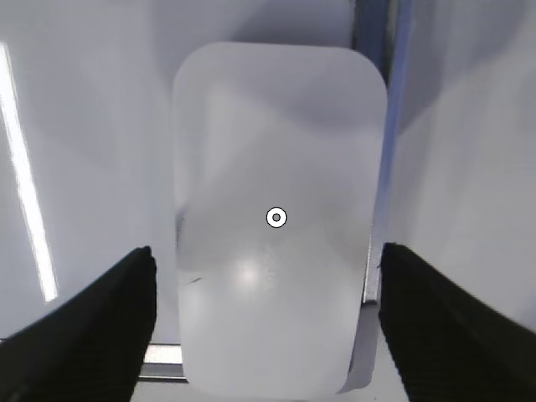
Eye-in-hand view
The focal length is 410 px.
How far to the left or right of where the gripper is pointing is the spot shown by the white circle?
right by 0.3 cm

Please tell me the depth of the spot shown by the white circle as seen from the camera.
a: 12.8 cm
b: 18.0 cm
a

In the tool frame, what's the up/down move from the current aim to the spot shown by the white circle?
up by 1.1 cm

